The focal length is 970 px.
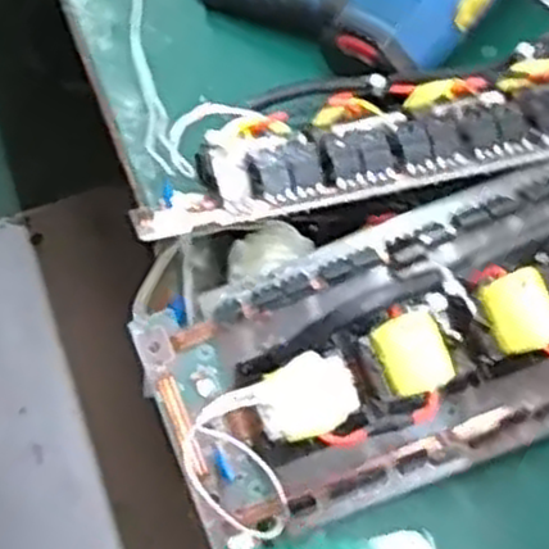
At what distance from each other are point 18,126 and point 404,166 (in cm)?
122.4

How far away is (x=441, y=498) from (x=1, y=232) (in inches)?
43.59

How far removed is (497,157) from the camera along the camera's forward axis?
1.772ft

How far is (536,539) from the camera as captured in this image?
21.35 inches

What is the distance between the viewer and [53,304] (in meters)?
1.497

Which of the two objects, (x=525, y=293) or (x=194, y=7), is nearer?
(x=525, y=293)

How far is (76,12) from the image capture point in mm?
716

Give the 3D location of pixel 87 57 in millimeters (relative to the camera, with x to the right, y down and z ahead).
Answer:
(-139, -161, 705)

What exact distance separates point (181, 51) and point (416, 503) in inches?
14.75

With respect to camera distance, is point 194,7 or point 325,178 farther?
point 194,7

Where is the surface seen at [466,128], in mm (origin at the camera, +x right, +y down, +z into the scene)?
(109, -83, 548)

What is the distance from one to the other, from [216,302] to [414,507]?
0.157 metres

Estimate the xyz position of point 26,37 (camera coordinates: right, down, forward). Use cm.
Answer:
(-44.0, -41.9, 167.7)

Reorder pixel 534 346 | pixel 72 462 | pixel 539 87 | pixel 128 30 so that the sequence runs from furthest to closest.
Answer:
pixel 72 462, pixel 128 30, pixel 539 87, pixel 534 346

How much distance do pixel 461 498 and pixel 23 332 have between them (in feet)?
3.434

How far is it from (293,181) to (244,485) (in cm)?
17.1

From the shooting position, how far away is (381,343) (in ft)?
1.680

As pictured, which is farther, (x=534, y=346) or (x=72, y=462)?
(x=72, y=462)

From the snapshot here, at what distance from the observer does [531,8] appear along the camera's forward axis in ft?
2.394

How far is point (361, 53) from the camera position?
0.636 metres

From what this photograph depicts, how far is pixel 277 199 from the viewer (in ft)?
1.716

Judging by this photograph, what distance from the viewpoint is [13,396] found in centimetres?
146.2

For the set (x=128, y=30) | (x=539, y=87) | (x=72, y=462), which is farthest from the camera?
(x=72, y=462)
